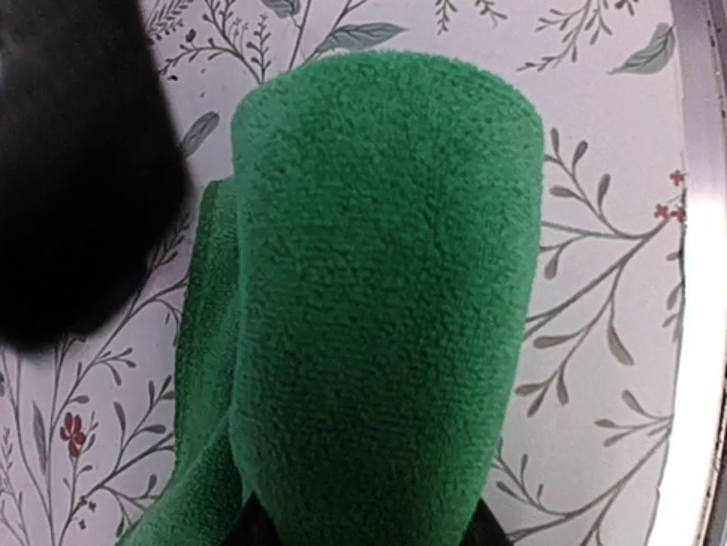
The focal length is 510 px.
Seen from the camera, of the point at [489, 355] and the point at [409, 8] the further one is the point at [409, 8].
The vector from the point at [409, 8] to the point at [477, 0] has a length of 23 millimetres.
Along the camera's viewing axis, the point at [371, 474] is 72 millimetres out.
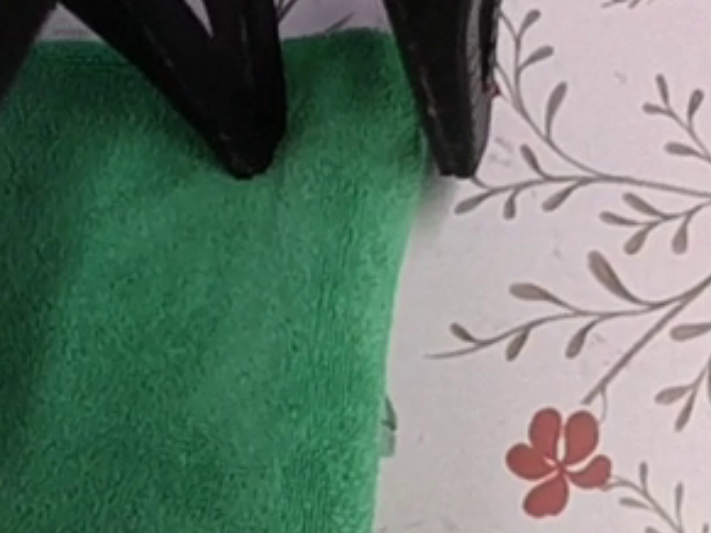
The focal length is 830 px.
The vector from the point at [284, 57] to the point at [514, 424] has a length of 89 millimetres.
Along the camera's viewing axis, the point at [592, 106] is 167 millimetres out.
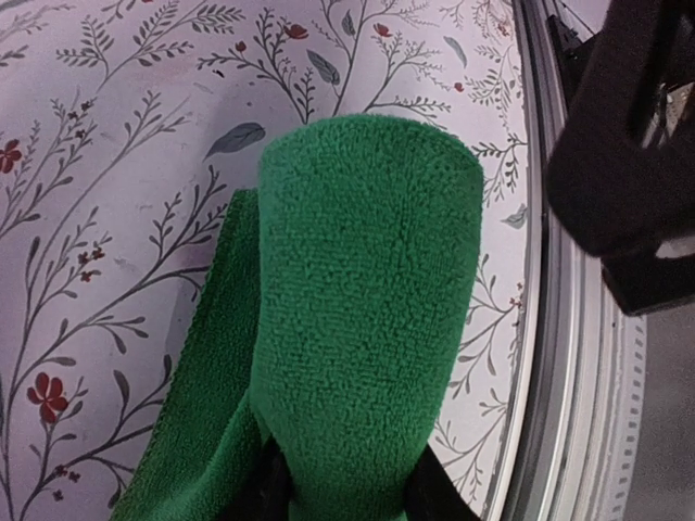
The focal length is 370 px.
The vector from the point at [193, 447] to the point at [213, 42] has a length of 162 millimetres.
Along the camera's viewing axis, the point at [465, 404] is 147 millimetres out.
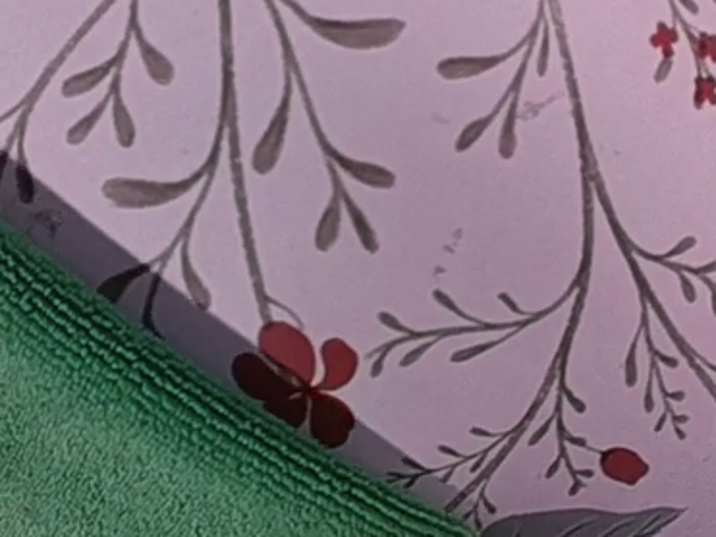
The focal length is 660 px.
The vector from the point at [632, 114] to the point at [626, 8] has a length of 13 millimetres.
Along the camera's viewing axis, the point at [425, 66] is 76 millimetres out.
